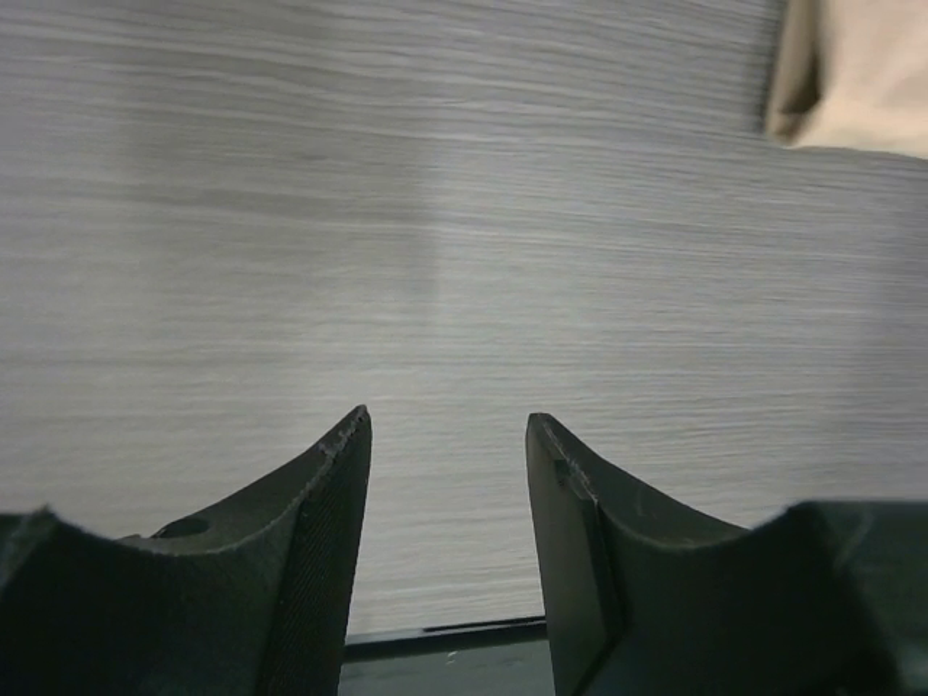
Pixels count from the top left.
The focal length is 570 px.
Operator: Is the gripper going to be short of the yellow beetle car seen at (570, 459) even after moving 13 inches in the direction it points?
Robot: Not visible.
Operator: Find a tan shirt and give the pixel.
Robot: (856, 73)
